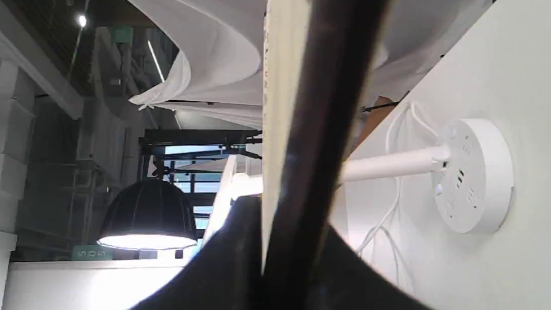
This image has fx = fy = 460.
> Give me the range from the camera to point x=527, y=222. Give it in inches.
19.6
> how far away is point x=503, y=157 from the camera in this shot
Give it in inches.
20.5
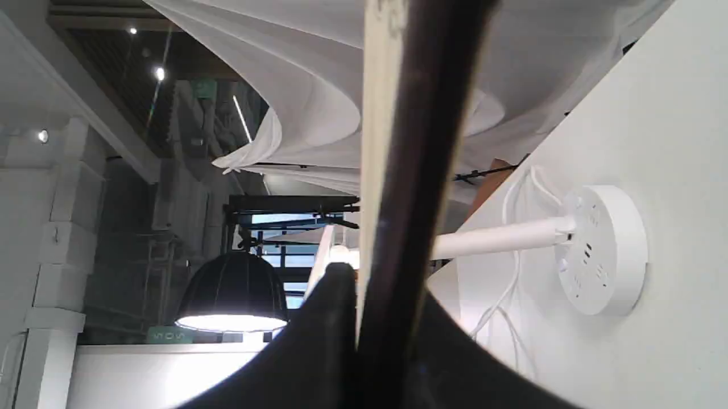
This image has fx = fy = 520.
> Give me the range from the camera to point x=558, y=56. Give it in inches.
75.9
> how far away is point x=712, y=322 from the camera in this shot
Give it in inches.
16.8
